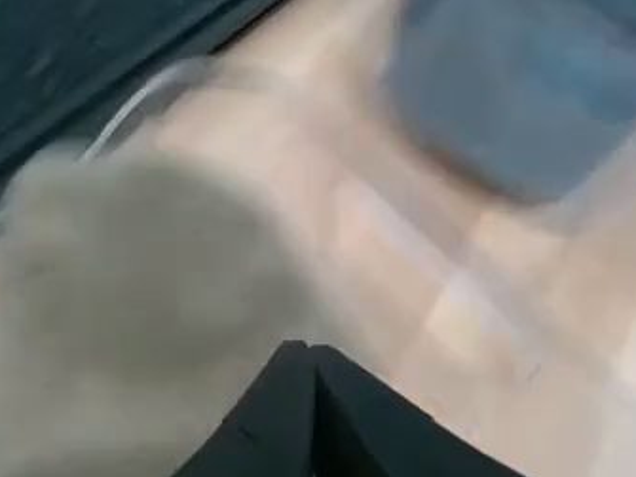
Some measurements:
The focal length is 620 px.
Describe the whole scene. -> A blurry beige-grey shape fills the lower left, and a blue-grey shape sits at the upper right, both over a pale, peach-toned surface. A dark area crosses the upper left corner, with a thin, light curved edge near it. The dark, pointed gripper shows at the bottom.
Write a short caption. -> A blurry wrist-camera view of soft-looking shapes on a pale, warm-toned surface.
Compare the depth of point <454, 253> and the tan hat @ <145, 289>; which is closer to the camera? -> tan hat @ <145, 289>
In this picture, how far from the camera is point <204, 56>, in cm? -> 29.3
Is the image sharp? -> No, most of the image is heavily blurred, with soft edges and little fine detail.
